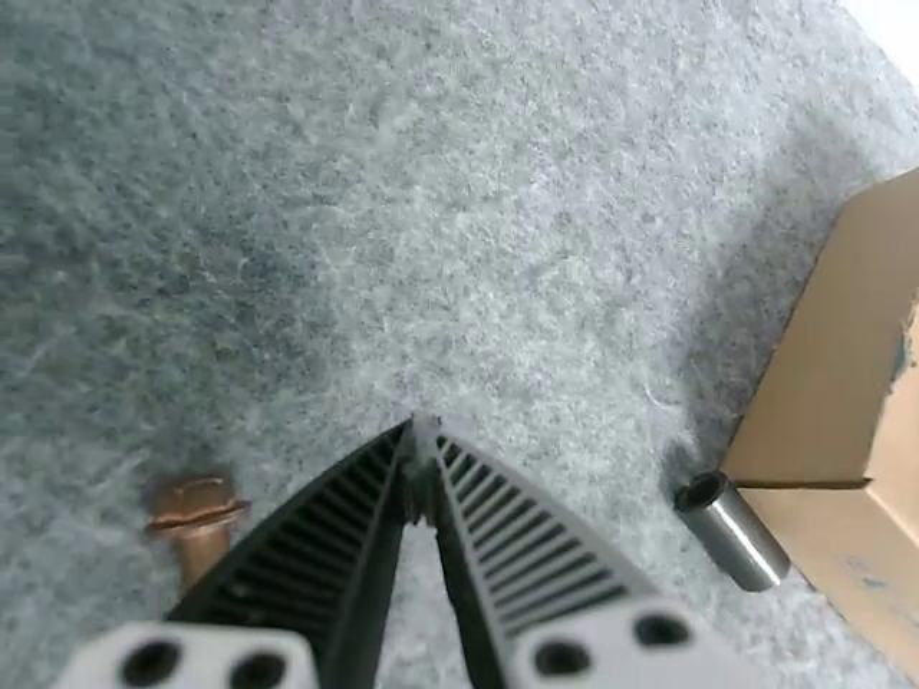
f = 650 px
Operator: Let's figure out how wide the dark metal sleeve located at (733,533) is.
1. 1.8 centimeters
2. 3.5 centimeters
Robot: 1
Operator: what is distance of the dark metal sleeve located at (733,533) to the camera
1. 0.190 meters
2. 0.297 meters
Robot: 1
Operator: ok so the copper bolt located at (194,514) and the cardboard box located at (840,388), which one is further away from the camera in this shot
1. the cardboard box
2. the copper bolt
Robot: 1
